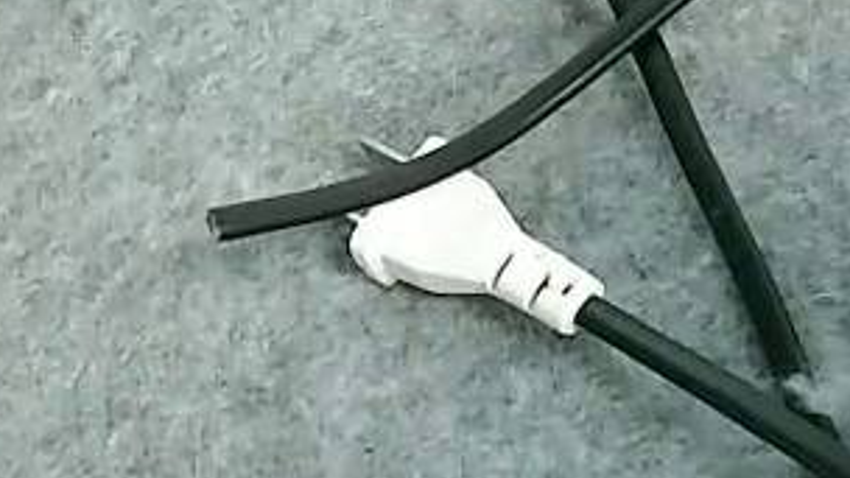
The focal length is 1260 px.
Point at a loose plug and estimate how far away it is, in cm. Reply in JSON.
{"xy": [462, 244], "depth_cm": 19.3}
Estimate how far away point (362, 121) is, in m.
0.221
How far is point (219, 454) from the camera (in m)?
0.202
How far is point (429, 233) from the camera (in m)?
0.196
